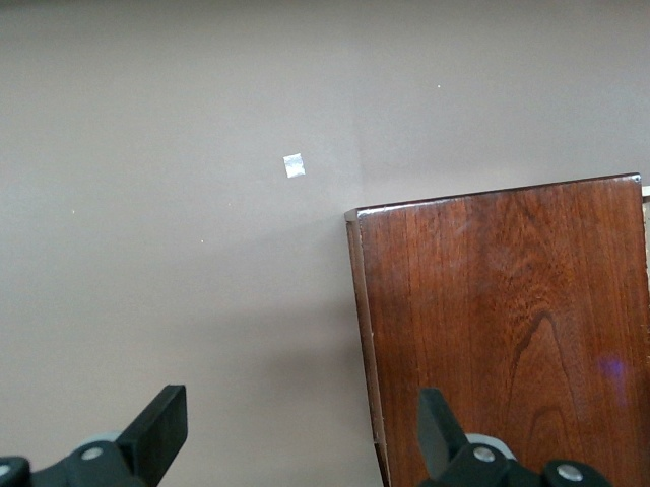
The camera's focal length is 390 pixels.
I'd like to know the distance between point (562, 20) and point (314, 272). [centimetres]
Roughly 48.8 cm.

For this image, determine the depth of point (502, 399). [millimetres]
That's 355 mm.

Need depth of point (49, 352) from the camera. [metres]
Estimated at 0.554 m.

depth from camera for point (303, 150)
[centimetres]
Maybe 54.3 cm.

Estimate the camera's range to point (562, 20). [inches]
About 21.2 in from the camera.

